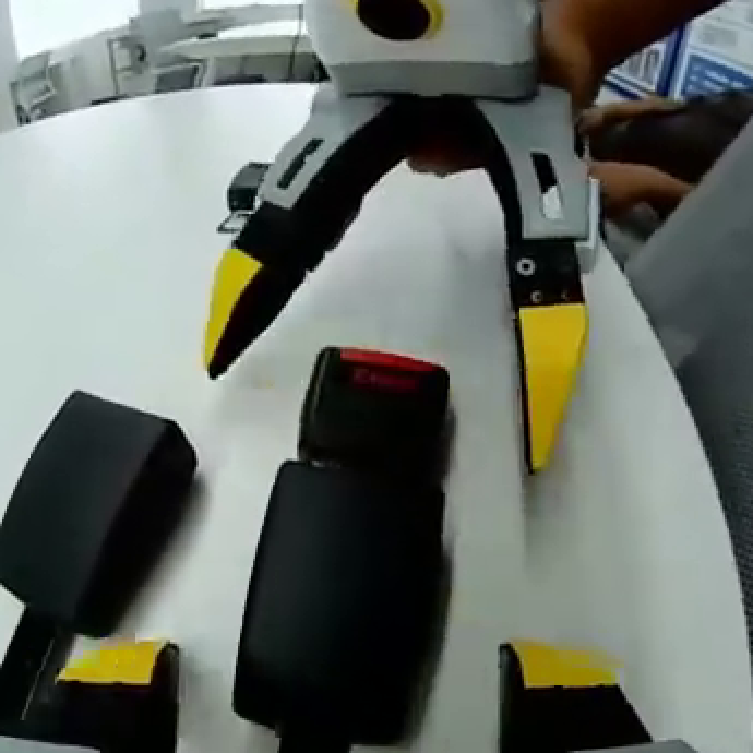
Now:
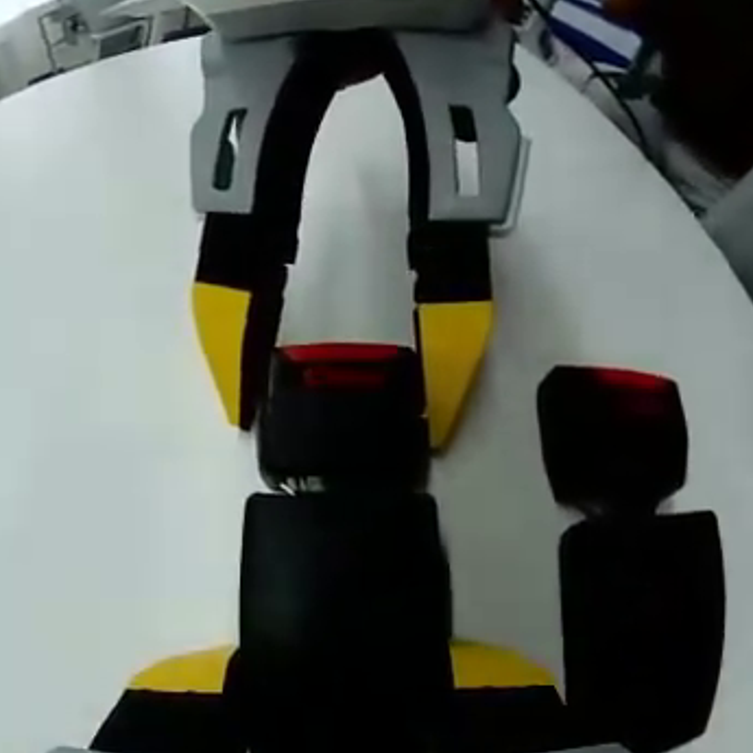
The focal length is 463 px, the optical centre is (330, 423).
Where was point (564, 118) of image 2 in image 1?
hidden
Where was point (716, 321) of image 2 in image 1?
[599, 348]
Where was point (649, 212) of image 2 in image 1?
hidden
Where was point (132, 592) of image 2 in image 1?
out of view
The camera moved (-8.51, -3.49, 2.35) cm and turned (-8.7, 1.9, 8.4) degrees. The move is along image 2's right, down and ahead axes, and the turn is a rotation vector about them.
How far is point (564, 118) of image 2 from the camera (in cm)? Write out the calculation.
Match in image 1: hidden, so can't triangulate
Depth ≈ 28.7 cm
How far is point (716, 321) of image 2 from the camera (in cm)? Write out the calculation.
Match in image 1: (599, 348)
Lens distortion: too large to triangulate
Depth ≈ 18.0 cm
